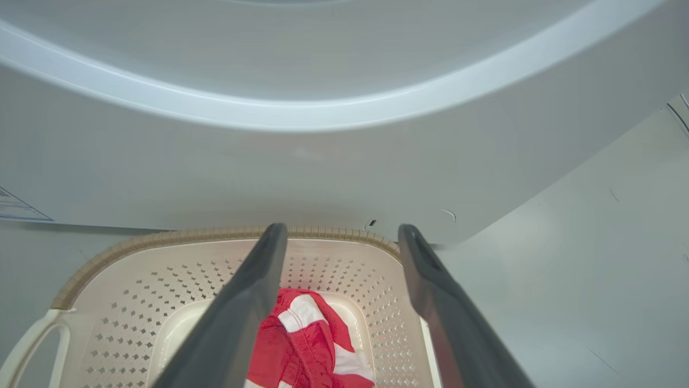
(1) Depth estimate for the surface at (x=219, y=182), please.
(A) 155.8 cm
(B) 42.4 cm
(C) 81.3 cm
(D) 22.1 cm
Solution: (D)
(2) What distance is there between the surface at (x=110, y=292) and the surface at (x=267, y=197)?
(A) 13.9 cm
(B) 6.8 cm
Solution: (A)
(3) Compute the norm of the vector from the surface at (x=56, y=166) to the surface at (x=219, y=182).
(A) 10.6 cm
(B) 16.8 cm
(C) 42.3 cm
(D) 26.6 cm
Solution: (A)
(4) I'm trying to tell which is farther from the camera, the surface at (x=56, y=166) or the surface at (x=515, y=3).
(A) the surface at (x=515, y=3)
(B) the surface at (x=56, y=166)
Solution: (B)
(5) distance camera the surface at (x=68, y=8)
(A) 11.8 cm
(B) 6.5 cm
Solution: (A)
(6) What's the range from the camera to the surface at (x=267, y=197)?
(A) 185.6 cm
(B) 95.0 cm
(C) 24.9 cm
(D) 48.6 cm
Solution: (C)
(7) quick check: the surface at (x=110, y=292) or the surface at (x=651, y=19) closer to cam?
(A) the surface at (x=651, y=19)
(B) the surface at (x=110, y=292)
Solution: (A)
